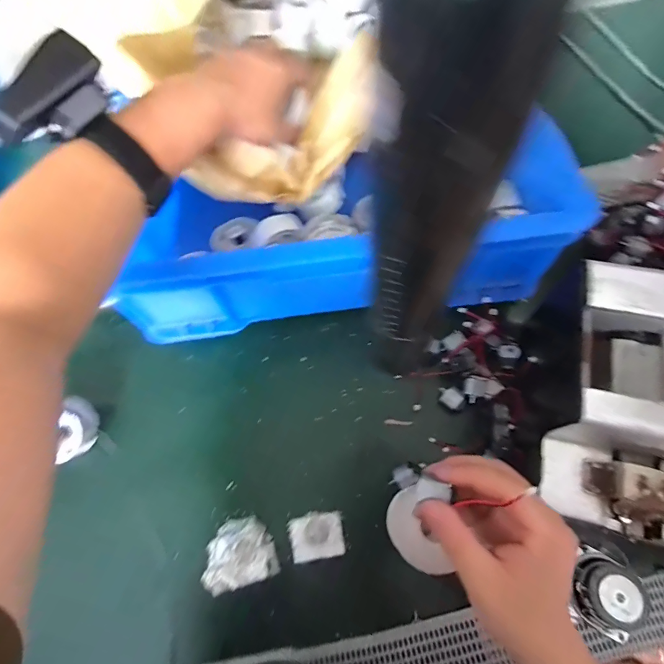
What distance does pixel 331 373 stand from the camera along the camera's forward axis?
42.3 centimetres

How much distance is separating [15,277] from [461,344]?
1.191 feet

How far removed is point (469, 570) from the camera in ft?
0.703

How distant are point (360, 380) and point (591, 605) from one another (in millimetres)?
261

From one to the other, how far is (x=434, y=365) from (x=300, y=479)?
0.583 feet

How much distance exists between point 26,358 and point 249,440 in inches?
9.46

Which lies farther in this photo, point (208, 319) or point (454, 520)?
point (208, 319)

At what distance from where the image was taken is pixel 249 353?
0.439 metres

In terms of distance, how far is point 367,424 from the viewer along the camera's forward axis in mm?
406

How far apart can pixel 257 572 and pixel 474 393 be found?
0.854 feet

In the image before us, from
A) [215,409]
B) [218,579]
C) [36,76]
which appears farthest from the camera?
[215,409]

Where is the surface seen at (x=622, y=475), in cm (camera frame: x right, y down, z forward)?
(20.4, 10.0, 28.1)

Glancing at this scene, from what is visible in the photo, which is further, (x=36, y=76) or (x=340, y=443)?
(x=340, y=443)

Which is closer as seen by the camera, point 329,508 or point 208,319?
point 329,508

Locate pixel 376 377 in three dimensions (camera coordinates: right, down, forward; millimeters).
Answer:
(47, 48, 420)

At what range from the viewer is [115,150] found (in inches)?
9.46

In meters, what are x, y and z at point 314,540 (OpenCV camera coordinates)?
(-0.016, 0.191, 0.367)

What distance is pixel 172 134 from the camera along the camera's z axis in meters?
0.252

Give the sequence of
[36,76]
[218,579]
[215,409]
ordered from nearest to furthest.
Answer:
[36,76]
[218,579]
[215,409]

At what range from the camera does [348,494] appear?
381 millimetres

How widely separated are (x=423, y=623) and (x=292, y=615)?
133mm

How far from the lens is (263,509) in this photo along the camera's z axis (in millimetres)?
380

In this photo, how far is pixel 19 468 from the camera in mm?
195
